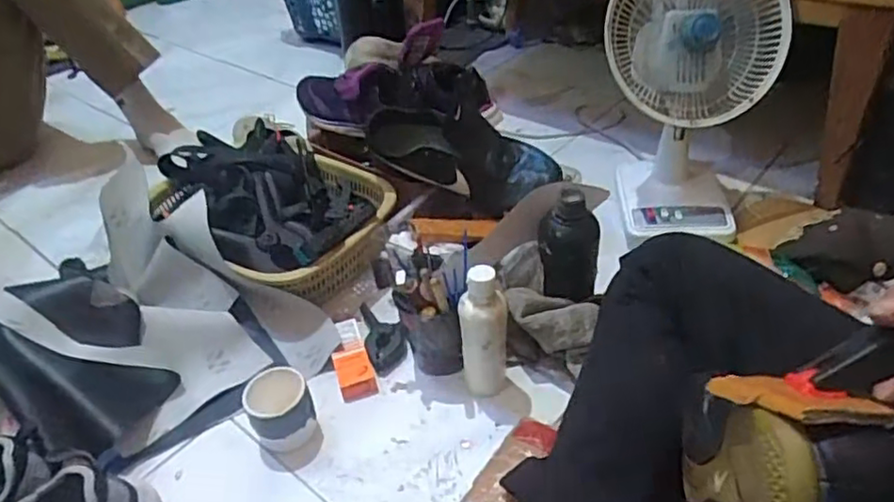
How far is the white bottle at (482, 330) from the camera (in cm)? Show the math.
Opposite edges: (482, 265), (482, 396)
Actual span ~ 13.5 cm
Span in the image = 396 - 265 = 131 px
Focal length ~ 650 px
Distance from the camera = focal length * actual span / span in the image = 650 * 13.5 / 131 = 67.0 cm
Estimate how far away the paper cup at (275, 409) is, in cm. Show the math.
Opposite edges: (263, 371), (298, 448)
Actual span ~ 8.9 cm
Span in the image = sqrt((298 - 263)**2 + (448 - 371)**2) = 85 px
Distance from the camera = focal length * actual span / span in the image = 650 * 8.9 / 85 = 68.1 cm
